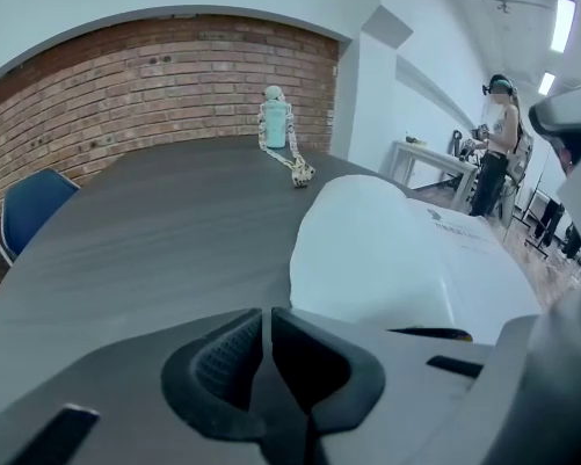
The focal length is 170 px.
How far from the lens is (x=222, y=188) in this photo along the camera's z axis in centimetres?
31.3

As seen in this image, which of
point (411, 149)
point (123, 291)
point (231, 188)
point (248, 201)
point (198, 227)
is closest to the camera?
point (123, 291)

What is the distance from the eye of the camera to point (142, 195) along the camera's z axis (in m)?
0.277

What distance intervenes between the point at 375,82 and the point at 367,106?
0.196m

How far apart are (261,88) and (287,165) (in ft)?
2.673

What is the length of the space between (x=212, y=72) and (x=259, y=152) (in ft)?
2.176

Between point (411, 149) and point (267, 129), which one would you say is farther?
point (411, 149)

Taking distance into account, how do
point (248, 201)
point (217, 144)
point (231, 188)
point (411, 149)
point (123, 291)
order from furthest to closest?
1. point (411, 149)
2. point (217, 144)
3. point (231, 188)
4. point (248, 201)
5. point (123, 291)

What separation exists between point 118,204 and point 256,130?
0.978 m

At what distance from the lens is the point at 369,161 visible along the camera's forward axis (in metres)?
1.412

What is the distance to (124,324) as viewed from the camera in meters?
0.101

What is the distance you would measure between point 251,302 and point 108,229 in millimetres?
257

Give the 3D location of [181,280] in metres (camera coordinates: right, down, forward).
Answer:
(-0.103, 0.047, 0.147)

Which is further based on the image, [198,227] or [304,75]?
[304,75]

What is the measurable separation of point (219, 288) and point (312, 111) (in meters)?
1.357

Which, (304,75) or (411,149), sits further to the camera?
(411,149)

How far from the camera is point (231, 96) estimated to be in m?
0.806

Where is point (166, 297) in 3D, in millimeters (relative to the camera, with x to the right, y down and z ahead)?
(-109, 61, 130)

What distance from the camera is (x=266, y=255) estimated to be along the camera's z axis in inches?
7.31

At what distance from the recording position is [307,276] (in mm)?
164

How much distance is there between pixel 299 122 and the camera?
3.663ft

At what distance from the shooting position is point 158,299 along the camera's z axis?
126 millimetres

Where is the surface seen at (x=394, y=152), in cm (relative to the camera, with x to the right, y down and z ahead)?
(124.2, -90.6, 182.6)
